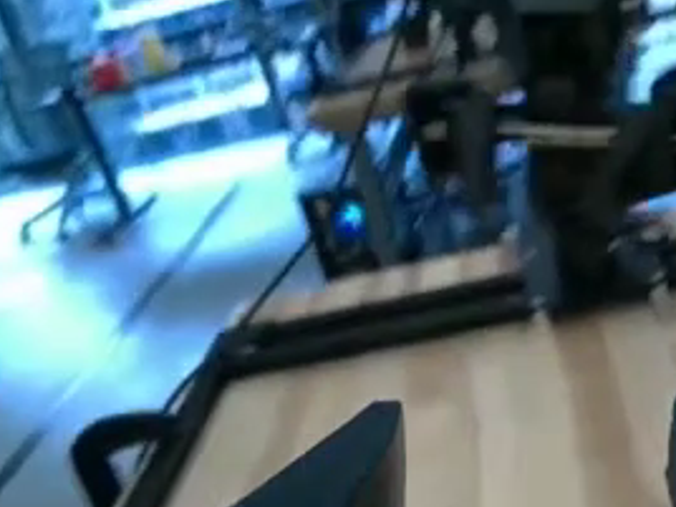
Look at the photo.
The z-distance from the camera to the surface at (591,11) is 0.43 m.
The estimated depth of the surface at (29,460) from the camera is 2.59 m.
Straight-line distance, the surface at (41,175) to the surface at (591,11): 4.40 m.
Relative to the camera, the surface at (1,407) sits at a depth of 3.02 m.
